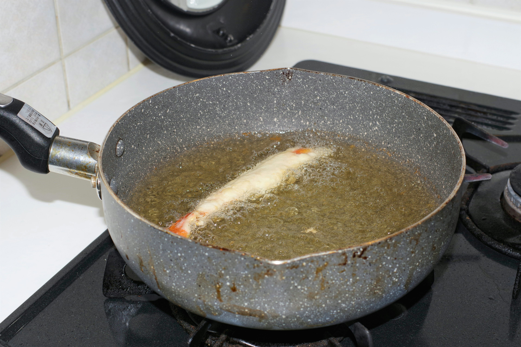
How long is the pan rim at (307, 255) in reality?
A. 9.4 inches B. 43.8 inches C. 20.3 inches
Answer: A
